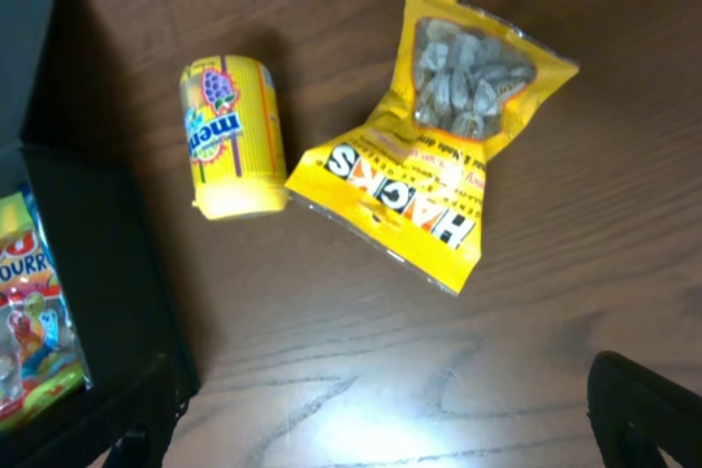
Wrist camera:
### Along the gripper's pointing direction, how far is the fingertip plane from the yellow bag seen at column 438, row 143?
I'd say 141 mm.

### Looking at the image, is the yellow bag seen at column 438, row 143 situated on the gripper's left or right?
I'd say right.

